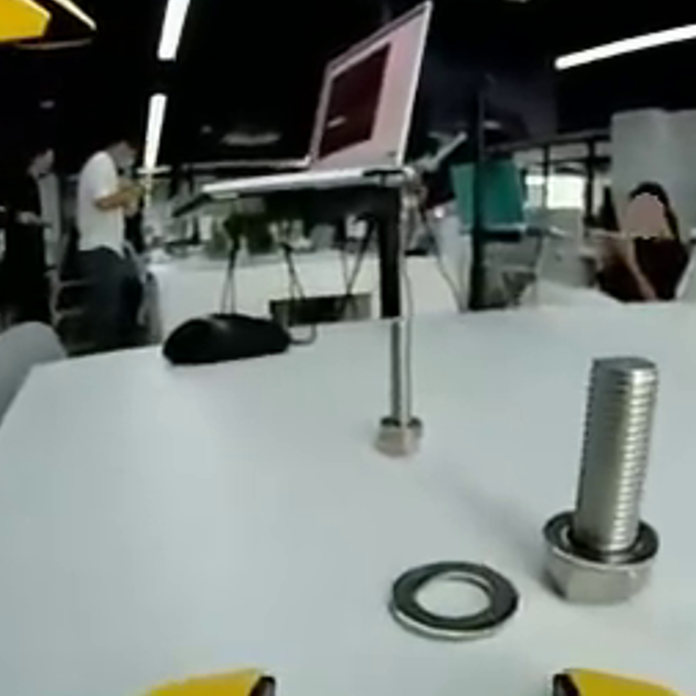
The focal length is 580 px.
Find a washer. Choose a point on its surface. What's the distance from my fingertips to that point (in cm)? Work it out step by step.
Where the fingertips would meet: pixel (440, 658), depth ≈ 12.8 cm
Washer: pixel (438, 625), depth ≈ 13.8 cm
Ahead = object depth − fingertip depth = 13.8 − 12.8 = 1.0 cm
Right of the fingertips ≈ 0.0 cm
Down from the fingertips ≈ -0.4 cm
Distance = √(ahead² + right² + down²) = √(1.0² + 0.0² + (-0.4)²) = 1.1 cm
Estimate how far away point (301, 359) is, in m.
0.461
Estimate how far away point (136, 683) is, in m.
0.116
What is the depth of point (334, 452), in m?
0.261
